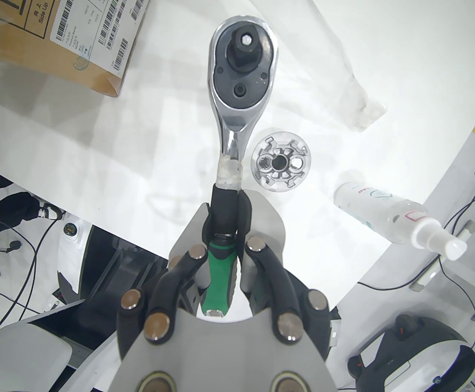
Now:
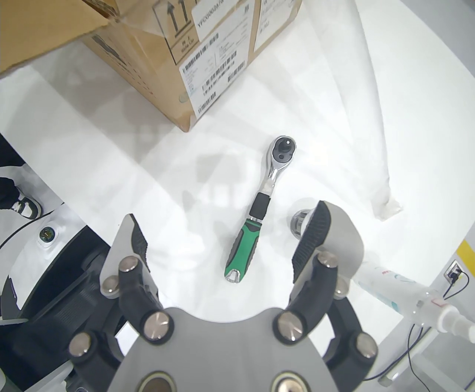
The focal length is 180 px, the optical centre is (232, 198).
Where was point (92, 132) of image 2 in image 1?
[38, 130]
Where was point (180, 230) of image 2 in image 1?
[152, 197]
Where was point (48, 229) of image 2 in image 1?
[69, 225]
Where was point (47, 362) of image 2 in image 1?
[108, 326]
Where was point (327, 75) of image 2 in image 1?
out of view
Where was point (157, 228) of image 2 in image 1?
[131, 201]
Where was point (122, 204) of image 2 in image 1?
[93, 188]
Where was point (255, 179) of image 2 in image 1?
[205, 124]
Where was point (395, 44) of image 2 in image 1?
out of view
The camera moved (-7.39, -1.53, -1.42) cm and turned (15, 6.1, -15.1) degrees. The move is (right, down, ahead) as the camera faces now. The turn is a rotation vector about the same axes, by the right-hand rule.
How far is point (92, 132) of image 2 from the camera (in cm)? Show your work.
Same point in image 1: (38, 130)
Lens distortion: too large to triangulate
Depth ≈ 25.3 cm
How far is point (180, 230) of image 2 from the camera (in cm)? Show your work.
Same point in image 1: (152, 197)
Lens distortion: small
Corrected for the turn = (152, 197) rotated by (-15, -6.1, 15.1) degrees = (123, 220)
Disparity in x = 123 − 180 = -57 px
Pixels from centre = 123 − 232 = -109 px
Depth = (focal length × move right − pixels from centre × move ahead) ÷ disparity = (180 × (-7.39) − (-109) × (-1.42)) ÷ (-57) = (-1330.2 − 154.78) ÷ (-57) = -1484.98 ÷ (-57) = 26.1 cm
